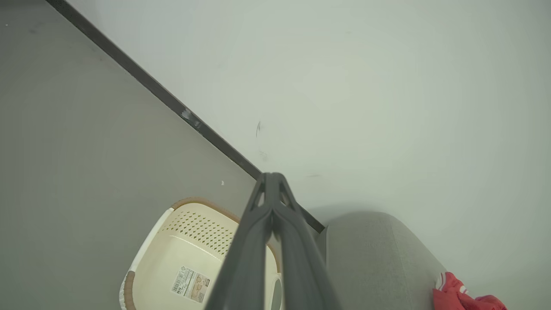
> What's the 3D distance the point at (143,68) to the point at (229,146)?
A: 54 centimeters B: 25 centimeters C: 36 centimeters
C: 36 centimeters
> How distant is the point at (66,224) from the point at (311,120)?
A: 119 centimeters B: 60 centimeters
B: 60 centimeters
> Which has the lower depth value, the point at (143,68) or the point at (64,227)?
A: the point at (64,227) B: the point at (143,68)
A: the point at (64,227)
